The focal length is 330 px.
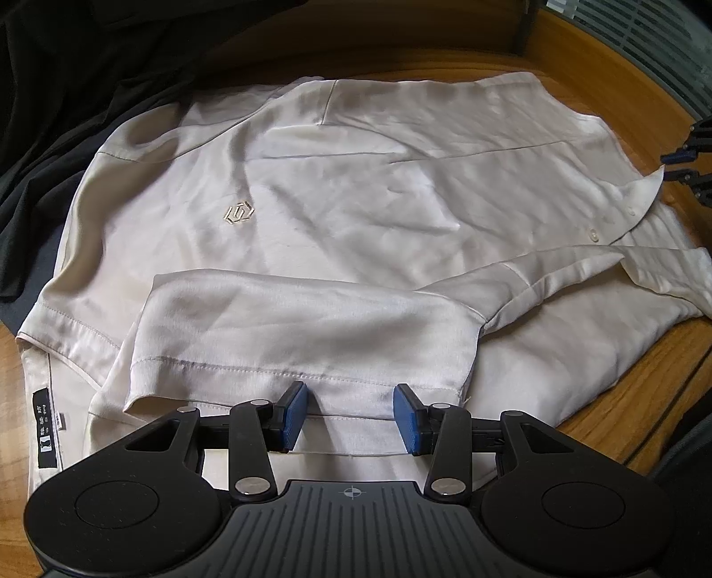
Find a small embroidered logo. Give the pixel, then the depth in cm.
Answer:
(237,213), 21.5 cm

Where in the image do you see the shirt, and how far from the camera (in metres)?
(356, 200), 0.222 metres

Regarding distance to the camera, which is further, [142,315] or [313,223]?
[313,223]

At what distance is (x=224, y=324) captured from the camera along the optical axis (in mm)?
159

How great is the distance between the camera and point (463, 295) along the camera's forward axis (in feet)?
0.552

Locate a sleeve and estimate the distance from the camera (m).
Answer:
[289,320], 0.160 m

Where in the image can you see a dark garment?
(66, 89)

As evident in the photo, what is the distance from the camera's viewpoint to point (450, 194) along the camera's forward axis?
0.229 meters

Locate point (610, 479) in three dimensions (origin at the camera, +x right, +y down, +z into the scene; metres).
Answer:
(0.057, 0.039, 0.050)

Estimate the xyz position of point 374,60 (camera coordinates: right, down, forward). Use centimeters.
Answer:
(2.5, -32.4, 35.4)

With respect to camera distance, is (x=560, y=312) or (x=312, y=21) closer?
(x=560, y=312)

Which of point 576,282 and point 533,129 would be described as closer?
point 576,282

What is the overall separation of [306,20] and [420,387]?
1.418ft

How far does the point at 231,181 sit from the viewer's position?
228 millimetres

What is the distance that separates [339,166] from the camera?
0.778 ft

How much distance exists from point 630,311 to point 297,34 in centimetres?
46.9

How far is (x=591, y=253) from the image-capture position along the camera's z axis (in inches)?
8.11

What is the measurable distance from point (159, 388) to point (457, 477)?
5.34 inches

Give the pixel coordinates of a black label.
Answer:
(46, 429)

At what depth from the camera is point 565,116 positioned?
0.321 meters

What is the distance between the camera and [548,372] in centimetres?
17.3

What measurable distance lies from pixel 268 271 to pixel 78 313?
14.3 centimetres

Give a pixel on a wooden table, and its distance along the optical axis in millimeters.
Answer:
(623,400), 169 millimeters
